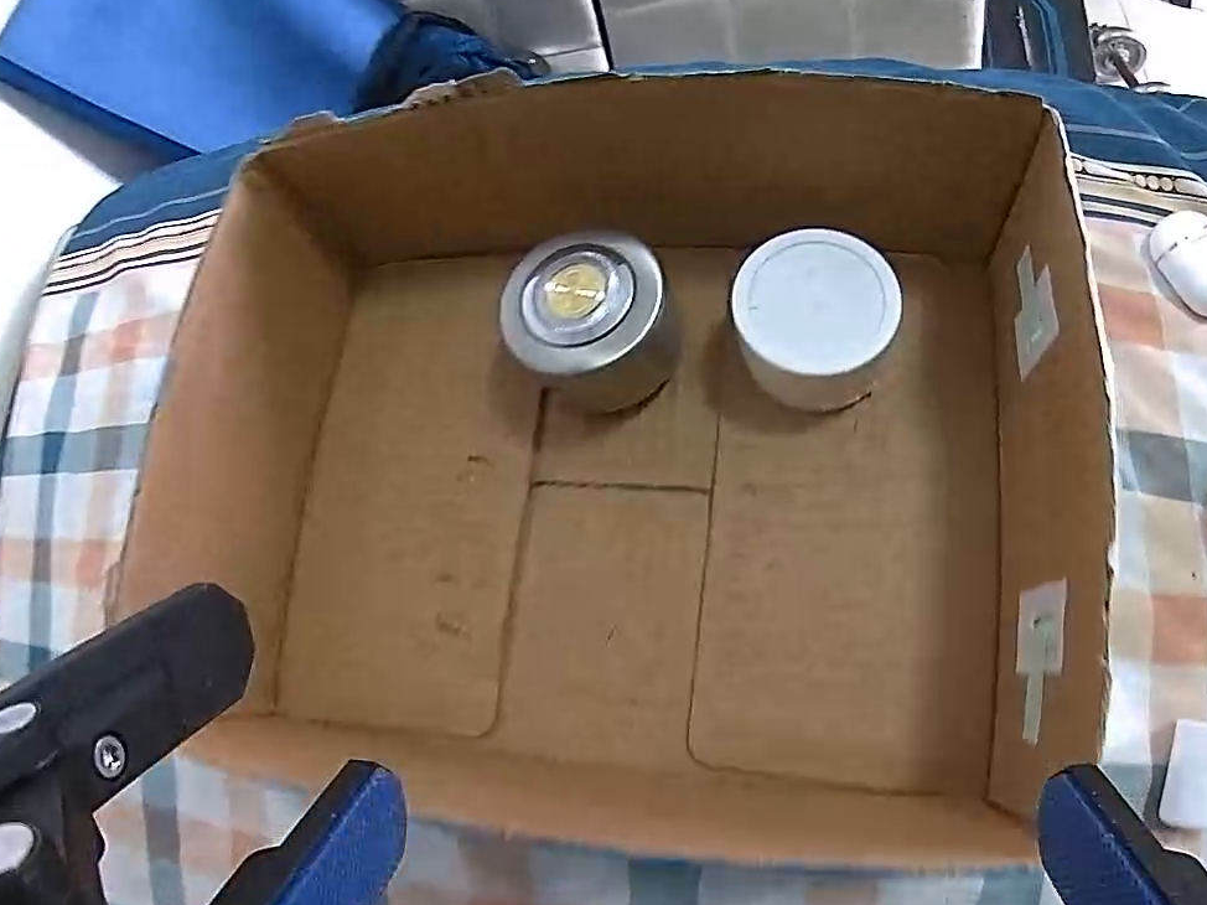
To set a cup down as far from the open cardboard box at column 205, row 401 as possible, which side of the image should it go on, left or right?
right
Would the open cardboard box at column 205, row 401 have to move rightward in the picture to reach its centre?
yes
